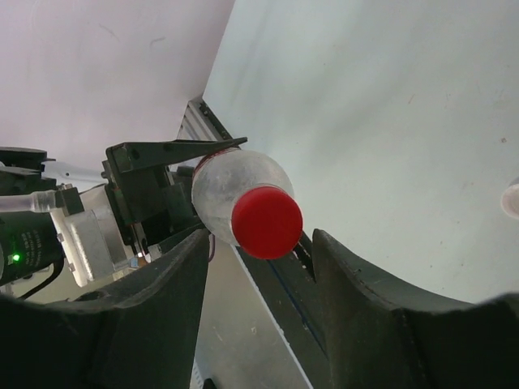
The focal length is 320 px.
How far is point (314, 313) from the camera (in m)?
0.471
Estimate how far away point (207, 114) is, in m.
0.751
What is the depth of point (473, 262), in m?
0.310
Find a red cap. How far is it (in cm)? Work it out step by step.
Location: (268, 218)
Edges: (266, 186), (266, 258)
Size in the image = 258 - 186 = 72 px
True size ≈ 3.3 cm
Distance from the camera = focal length · true size / size in the image = 320 · 3.3 / 72 = 14.7 cm
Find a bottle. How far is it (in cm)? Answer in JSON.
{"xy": [224, 181], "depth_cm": 20.4}
